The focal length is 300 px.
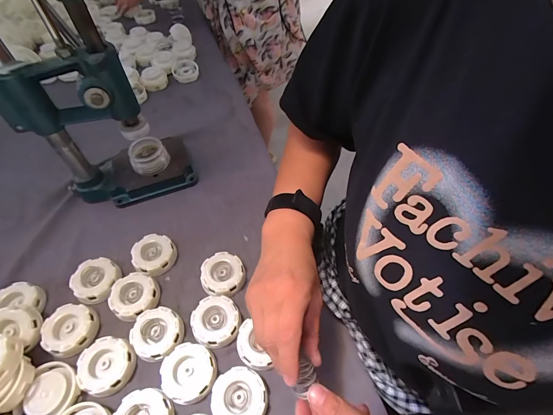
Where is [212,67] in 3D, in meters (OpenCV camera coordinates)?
(-0.172, -0.374, 0.802)

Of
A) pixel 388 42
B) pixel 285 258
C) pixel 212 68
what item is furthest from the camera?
pixel 212 68

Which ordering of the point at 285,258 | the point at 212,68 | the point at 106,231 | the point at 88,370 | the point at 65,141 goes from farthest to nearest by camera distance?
the point at 212,68, the point at 106,231, the point at 65,141, the point at 88,370, the point at 285,258

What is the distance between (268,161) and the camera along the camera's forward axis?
0.59 metres

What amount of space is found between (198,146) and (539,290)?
1.821ft

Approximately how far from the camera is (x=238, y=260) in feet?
1.42

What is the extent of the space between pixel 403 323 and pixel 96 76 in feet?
1.42

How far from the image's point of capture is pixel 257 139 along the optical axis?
64.0 centimetres

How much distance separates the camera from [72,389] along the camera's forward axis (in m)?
0.34

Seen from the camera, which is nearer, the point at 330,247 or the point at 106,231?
the point at 330,247

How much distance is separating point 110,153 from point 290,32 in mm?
670

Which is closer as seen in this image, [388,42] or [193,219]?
[388,42]

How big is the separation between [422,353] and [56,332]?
420 millimetres

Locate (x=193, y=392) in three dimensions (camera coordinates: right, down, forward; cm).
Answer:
(-9.4, 21.0, 33.7)

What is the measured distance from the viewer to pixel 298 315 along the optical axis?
240 mm

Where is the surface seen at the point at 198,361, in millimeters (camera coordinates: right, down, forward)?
(-94, 184, 357)

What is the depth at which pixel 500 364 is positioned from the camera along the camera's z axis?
0.18 metres

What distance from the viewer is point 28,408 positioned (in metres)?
0.32

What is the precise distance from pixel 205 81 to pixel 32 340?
640 millimetres

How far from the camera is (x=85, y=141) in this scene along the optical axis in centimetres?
55.6

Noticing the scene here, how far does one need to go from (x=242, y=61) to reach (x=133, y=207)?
0.67 metres

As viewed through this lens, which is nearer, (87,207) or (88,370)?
(88,370)

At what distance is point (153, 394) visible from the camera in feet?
1.09
